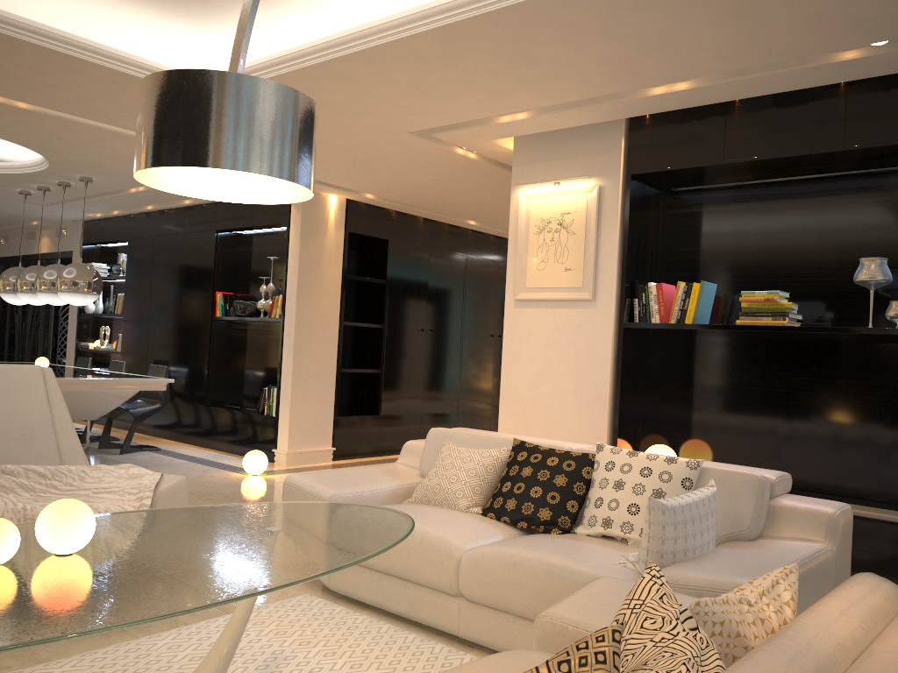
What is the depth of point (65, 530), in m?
1.976
